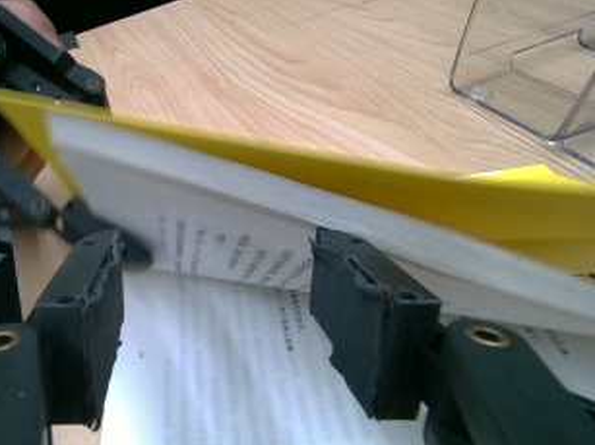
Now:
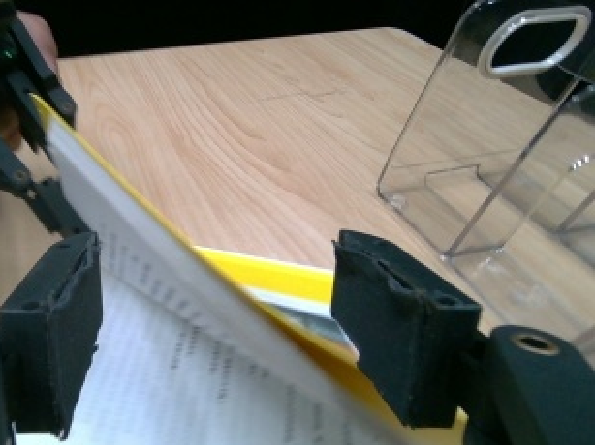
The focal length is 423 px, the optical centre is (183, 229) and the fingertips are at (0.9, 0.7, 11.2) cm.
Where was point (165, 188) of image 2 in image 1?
[206, 131]
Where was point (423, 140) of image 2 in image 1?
[498, 21]
